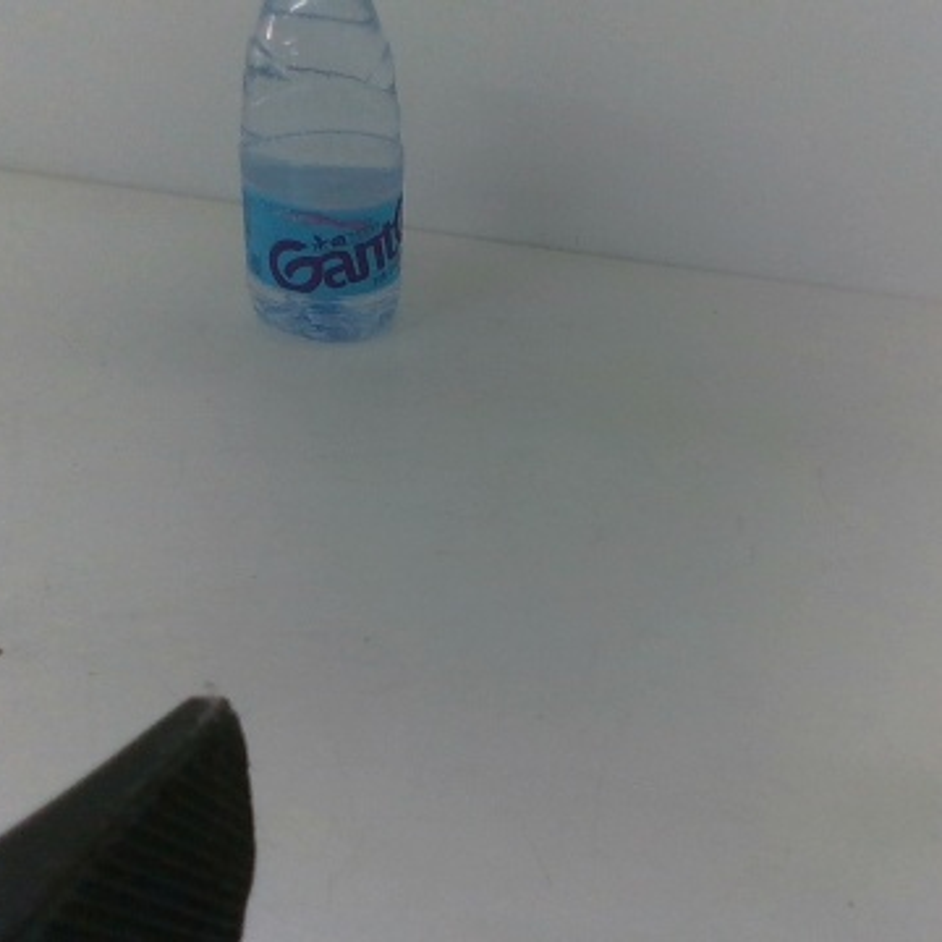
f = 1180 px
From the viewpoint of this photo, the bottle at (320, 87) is 45.9 centimeters away.
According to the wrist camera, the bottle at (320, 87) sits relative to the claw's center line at 5.0 centimeters up.
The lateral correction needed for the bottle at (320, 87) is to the left.
